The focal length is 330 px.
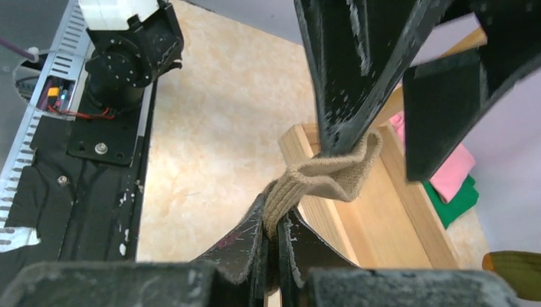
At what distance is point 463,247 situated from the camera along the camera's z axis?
2.134 feet

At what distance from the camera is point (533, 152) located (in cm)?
67.6

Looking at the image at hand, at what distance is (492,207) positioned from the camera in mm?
728

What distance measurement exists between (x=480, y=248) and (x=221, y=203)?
0.58 meters

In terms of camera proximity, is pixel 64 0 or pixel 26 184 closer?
pixel 26 184

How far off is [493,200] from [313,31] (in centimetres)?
78.4

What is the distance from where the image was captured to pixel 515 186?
2.283 ft

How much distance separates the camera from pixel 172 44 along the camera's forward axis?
1.201 ft

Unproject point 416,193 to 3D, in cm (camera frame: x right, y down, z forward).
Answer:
(26.6, 7.3, 59.1)

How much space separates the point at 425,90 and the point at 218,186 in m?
0.32

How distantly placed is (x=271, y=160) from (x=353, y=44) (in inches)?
15.73

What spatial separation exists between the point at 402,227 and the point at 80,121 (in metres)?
0.53

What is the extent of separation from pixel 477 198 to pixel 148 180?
2.282 feet

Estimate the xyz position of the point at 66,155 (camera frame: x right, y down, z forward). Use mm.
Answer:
(-231, 2, 382)

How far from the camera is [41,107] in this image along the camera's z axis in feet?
1.30

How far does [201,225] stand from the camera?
0.42m

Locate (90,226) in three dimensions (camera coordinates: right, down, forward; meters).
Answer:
(-0.193, 0.079, 0.362)

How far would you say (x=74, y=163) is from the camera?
382 millimetres

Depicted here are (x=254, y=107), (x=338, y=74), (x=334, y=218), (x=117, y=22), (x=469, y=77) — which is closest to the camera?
(x=338, y=74)

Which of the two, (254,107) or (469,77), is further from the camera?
(254,107)

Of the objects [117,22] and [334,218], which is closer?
[117,22]

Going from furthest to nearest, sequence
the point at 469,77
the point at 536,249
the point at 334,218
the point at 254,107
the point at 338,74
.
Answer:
the point at 536,249
the point at 254,107
the point at 334,218
the point at 469,77
the point at 338,74

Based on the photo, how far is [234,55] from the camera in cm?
59.3
